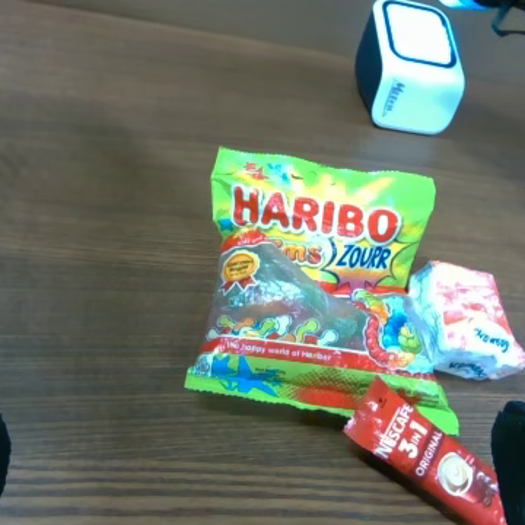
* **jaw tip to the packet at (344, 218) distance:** 214 mm
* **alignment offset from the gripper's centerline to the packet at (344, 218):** 56 mm to the right / 31 mm down
